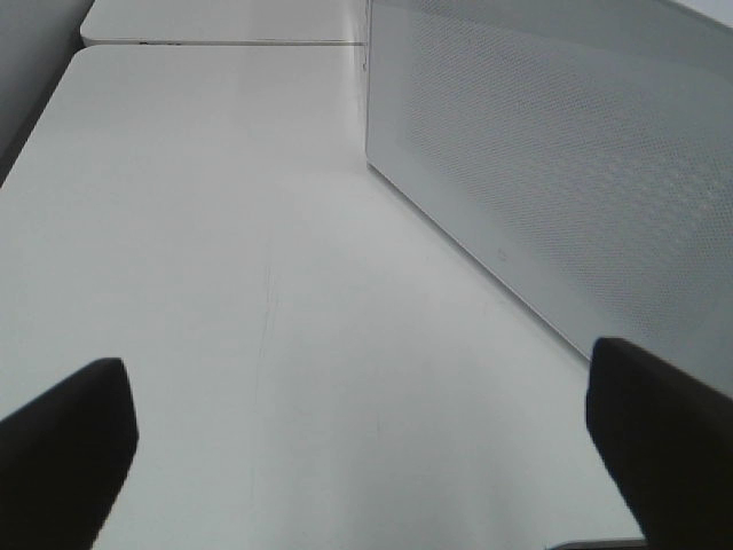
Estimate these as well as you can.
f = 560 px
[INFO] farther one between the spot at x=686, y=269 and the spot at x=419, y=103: The spot at x=419, y=103
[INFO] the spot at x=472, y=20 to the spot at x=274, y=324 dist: 25.5 cm
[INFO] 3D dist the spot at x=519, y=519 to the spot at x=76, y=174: 48.1 cm
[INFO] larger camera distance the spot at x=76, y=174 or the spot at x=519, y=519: The spot at x=76, y=174
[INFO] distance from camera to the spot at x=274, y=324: 43.3 cm
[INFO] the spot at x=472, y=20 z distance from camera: 35.8 cm
